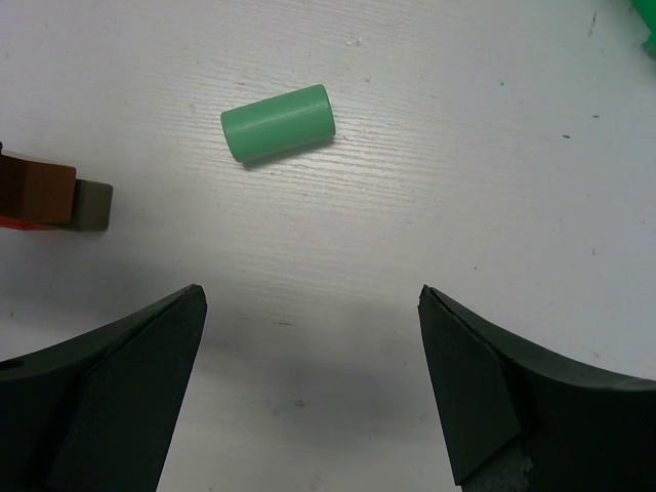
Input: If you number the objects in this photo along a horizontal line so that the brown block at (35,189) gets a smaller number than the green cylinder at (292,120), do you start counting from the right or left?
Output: Left.
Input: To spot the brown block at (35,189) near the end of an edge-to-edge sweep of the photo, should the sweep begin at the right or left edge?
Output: Right.
